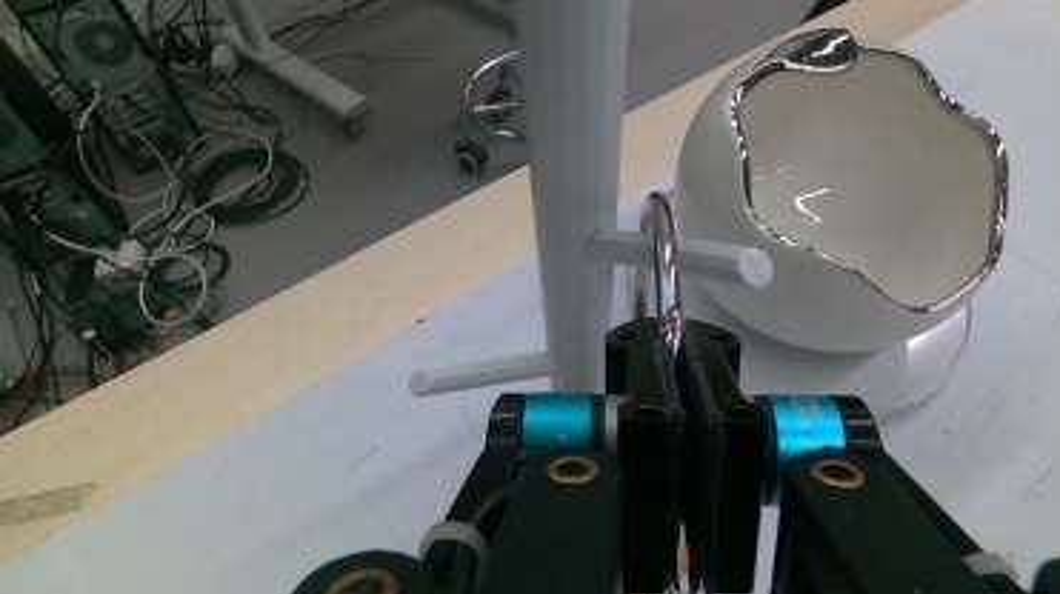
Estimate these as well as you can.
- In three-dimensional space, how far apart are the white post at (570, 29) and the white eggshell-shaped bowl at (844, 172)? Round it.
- Somewhere around 22 cm.
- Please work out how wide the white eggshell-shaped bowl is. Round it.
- My estimate is 12 cm.
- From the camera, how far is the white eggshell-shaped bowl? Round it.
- Estimated at 29 cm.
